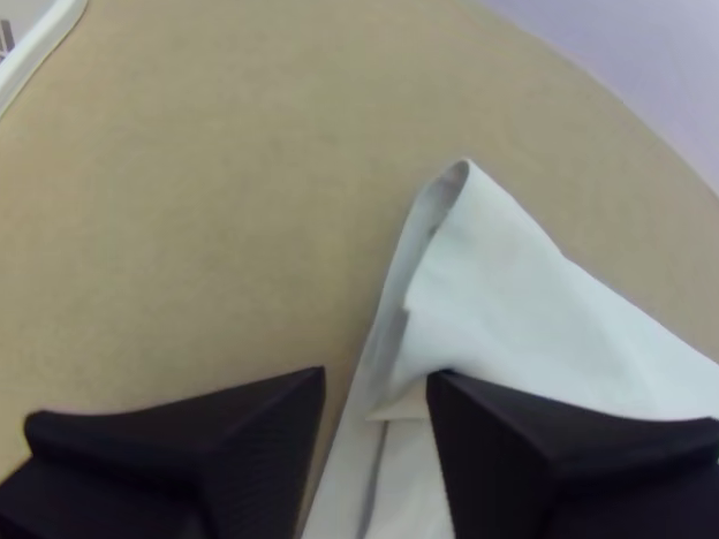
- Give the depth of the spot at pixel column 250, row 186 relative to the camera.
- ~15.6 centimeters
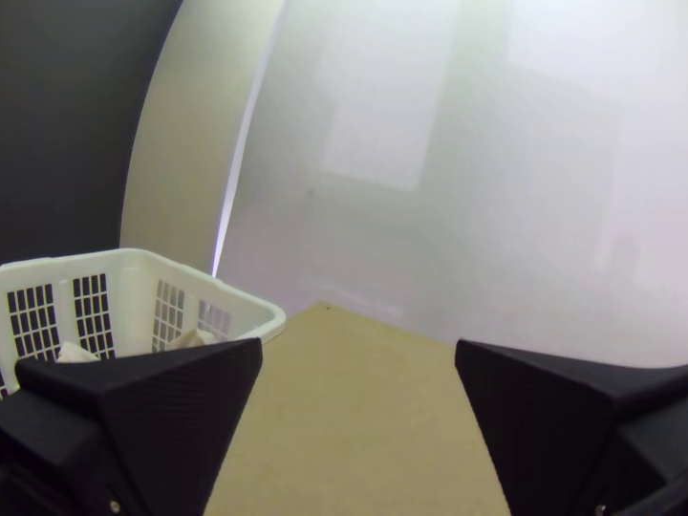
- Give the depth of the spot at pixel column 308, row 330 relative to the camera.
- ~40.3 centimeters
